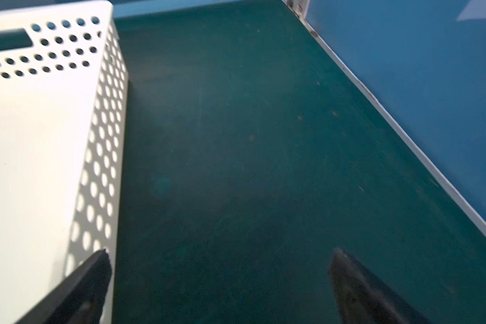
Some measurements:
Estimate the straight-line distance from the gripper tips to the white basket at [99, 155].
113 mm
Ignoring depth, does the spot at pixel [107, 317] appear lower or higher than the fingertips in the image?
lower
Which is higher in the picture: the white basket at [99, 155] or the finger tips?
the white basket at [99, 155]
